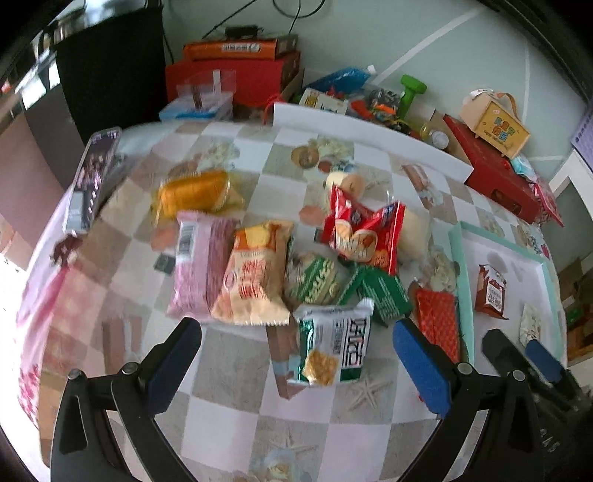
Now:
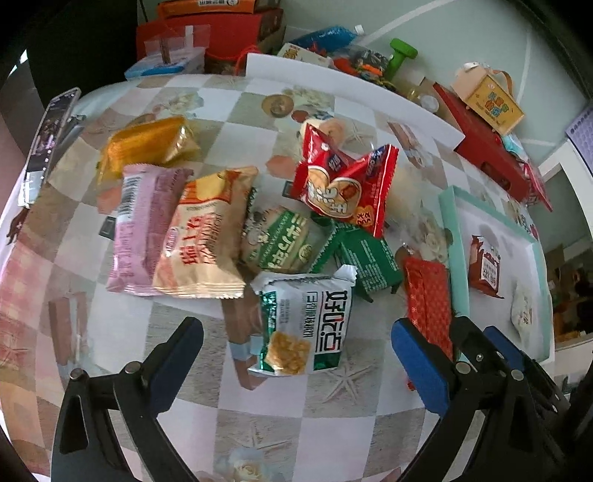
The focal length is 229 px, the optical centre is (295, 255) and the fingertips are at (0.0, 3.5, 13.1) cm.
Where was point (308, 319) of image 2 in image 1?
[336, 340]
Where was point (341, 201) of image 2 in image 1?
[361, 248]
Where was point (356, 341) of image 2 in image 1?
[375, 360]
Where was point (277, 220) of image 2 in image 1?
[311, 264]
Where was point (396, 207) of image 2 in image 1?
[408, 248]
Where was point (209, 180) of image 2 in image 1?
[256, 231]
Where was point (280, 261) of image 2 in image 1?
[315, 296]
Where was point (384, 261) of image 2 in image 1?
[397, 294]
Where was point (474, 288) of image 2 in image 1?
[480, 312]
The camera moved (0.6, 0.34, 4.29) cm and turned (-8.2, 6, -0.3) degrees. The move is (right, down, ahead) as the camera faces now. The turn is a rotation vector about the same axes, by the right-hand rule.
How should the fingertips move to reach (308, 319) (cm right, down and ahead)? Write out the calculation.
In image 1: (336, 340)
Lens distortion: too large to triangulate
Estimated depth ≈ 12.7 cm
Right of the camera ≈ 0.7 cm
Down from the camera ≈ 3.7 cm
From the fingertips = (right, down, depth) - fingertips = (0.7, 3.7, 12.7) - (0.0, 3.5, 13.1) = (0.7, 0.2, -0.4) cm
Would closing now pinch that exact spot? yes
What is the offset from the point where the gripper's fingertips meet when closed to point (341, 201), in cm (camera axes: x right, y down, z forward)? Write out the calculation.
In image 1: (361, 248)
Lens distortion: too large to triangulate
Estimated depth ≈ 14.6 cm
Right of the camera = (x - centre x) * depth / focal length = (341 - 295) * 14.6 / 229 = 2.9 cm
Down from the camera = (y - centre y) * depth / focal length = (201 - 255) * 14.6 / 229 = -3.4 cm
From the fingertips = (right, down, depth) - fingertips = (2.9, -3.4, 14.6) - (0.0, 3.5, 13.1) = (2.9, -6.9, 1.5) cm
Would closing now pinch that exact spot? no
